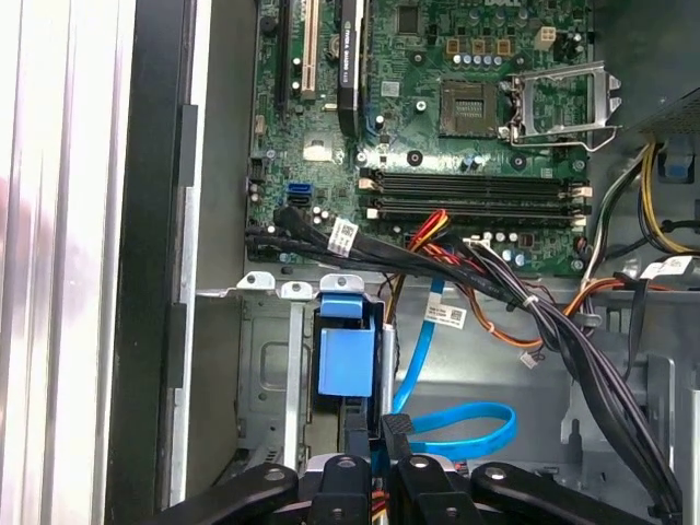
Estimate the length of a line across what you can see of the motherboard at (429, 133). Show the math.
True size ≈ 23.3 cm
Edge pixels: (253, 129), (584, 138)
Size in pixels = √((584 - 253)² + (138 - 129)²) = 331 px
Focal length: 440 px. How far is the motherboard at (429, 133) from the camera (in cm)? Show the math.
Distance from the camera = focal length · true size / size in pixels = 440 · 23.3 / 331 = 31.0 cm
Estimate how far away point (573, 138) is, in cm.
30.2
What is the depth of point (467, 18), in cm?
31.7
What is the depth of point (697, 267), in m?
0.222
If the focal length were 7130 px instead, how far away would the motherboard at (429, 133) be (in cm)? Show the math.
Distance from the camera = focal length · true size / size in pixels = 7130 · 23.3 / 331 = 501.9 cm
